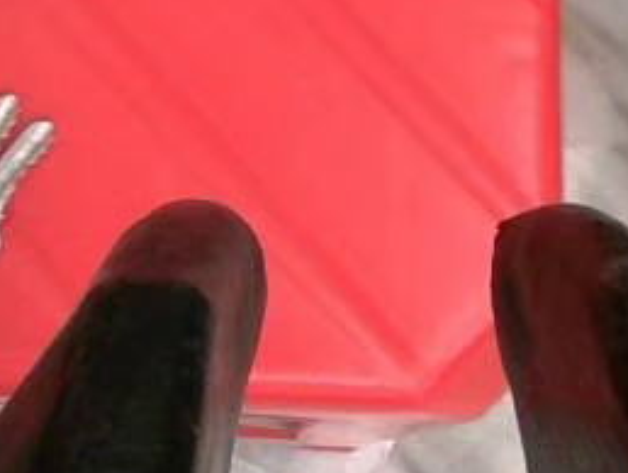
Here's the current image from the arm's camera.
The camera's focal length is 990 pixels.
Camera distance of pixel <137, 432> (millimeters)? 61
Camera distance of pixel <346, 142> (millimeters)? 261
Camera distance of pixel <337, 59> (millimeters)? 263
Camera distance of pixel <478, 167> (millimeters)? 264
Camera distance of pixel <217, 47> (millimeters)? 259
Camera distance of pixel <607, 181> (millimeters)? 754
